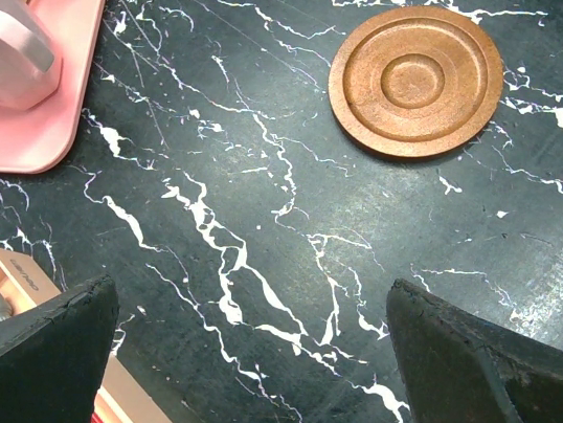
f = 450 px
Relative to my fingers, the brown ringed coaster @ (414, 80) is on my right.
Only counting the approach direction, the brown ringed coaster @ (414, 80) is forward of the fingertip plane by 18 centimetres.
